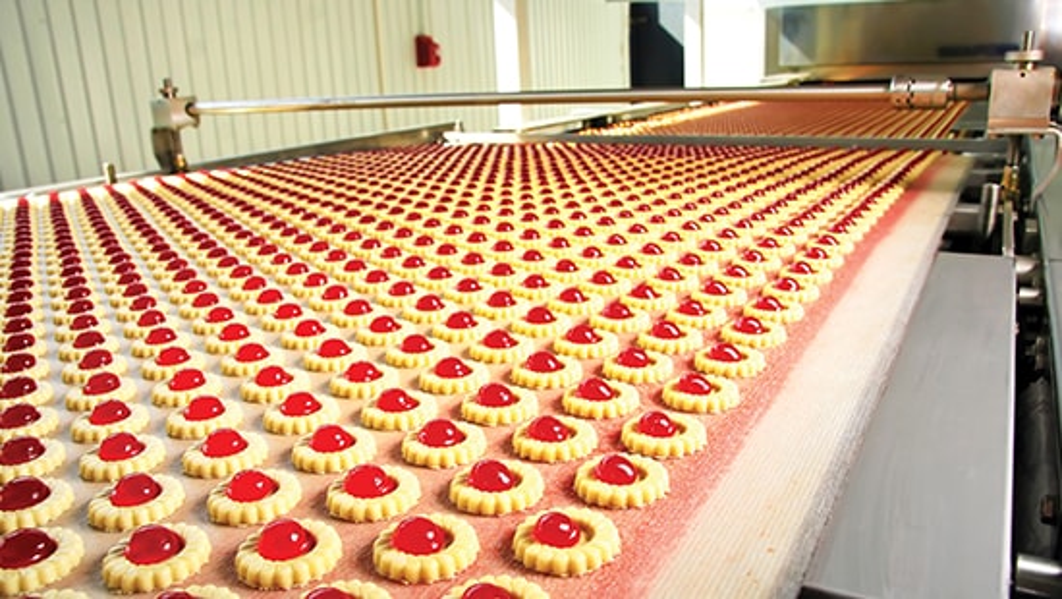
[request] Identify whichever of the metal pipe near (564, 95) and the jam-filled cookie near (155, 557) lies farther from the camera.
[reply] The metal pipe is further away.
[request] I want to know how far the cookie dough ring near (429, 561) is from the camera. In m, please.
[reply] It's roughly 0.669 m from the lens.
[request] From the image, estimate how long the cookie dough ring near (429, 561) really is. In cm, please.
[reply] My estimate is 5.5 cm.
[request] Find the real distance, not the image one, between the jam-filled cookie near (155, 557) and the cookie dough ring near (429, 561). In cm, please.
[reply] Looks like 14.3 cm.
